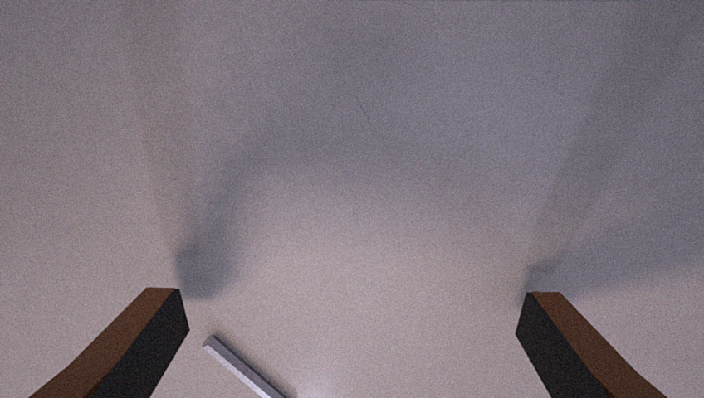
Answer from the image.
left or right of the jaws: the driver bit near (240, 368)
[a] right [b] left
[b]
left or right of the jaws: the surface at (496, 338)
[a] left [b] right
[b]
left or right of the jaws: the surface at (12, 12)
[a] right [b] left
[b]
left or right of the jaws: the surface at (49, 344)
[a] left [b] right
[a]
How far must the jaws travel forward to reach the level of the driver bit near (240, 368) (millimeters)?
7 mm
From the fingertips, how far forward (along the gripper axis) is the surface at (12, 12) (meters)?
0.011 m
